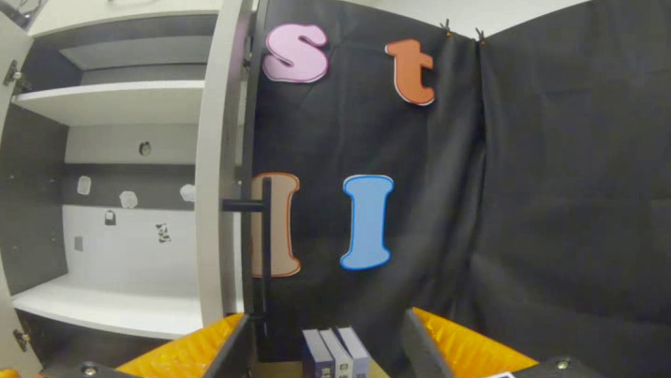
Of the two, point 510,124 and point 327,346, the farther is point 510,124.
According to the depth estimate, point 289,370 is 69.5 cm from the camera.
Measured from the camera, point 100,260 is 54.2 cm away.
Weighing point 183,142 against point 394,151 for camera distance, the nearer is point 183,142.
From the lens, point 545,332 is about 53.1 cm away.
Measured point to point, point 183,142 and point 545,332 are 102.7 cm apart.
